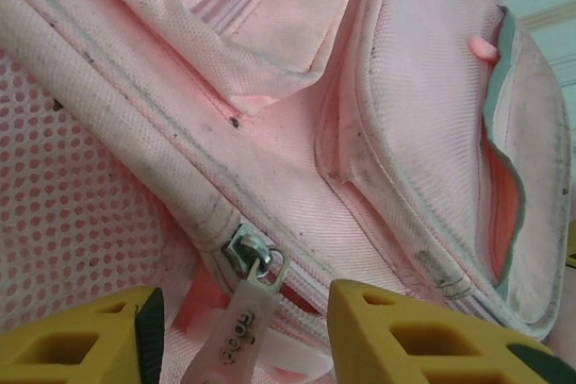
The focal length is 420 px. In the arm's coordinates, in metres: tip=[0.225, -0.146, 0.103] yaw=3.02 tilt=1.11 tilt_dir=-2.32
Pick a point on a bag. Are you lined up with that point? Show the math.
Bag: at (251, 103)
Going straight down, the gripper lands at: (239, 299)
Error right in the image ~ 0.004 m
Error up in the image ~ 0.051 m
Image right, in the arm's axes = (cos(yaw), sin(yaw)) = (cos(3.02), sin(3.02)) = (-0.993, 0.121)
Image up, in the arm's axes = (-sin(yaw), cos(yaw)) = (-0.121, -0.993)
Move = error right * image right + error up * image up = 0.004 * (-0.993, 0.121) + 0.051 * (-0.121, -0.993) = (-0.010, -0.050) m
Target = tip + move = (0.225, -0.146) + (-0.010, -0.050) = (0.215, -0.196) m
Length of the move = sqrt((-0.010)**2 + (-0.050)**2) = 0.051 m
Lined up (within 0.02 m)? 0.051 >= 0.02, so no
